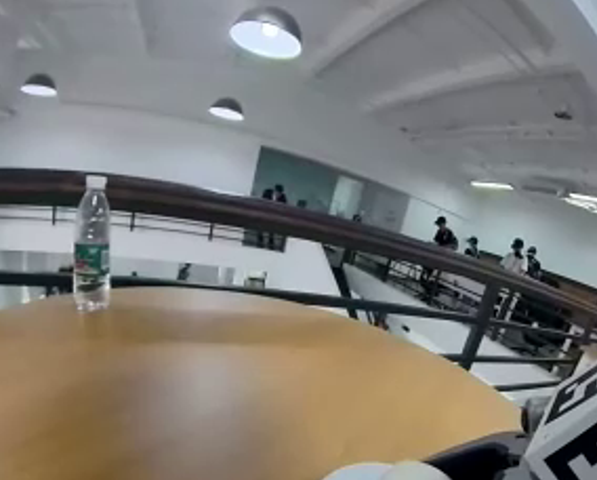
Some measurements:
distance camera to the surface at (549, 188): 5.13 meters.
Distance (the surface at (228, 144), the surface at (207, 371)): 6.56 meters.
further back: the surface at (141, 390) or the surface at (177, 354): The surface at (177, 354).
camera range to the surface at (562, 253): 4.87 meters.
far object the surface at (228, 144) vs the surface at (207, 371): The surface at (228, 144).
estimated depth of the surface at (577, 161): 4.35 meters.
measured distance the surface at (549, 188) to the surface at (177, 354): 6.88 meters.
